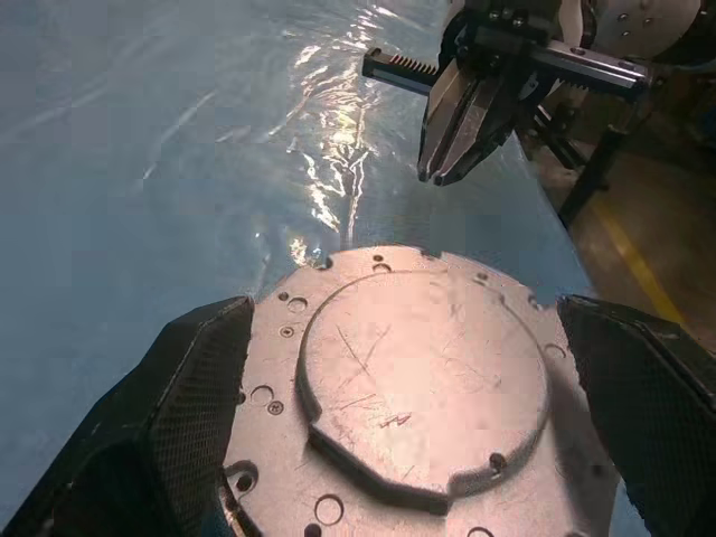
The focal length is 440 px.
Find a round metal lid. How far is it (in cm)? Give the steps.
Position in the image: (421, 379)
Edges: (313, 316), (533, 442)
Size in the image = √((533 - 313)² + (442 - 316)²) = 254 px
Actual size ≈ 5.3 cm
Distance = focal length × actual size / size in the image = 440 × 5.3 / 254 = 9.2 cm
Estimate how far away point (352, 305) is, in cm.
10.3
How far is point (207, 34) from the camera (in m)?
0.394
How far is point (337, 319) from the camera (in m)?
0.100
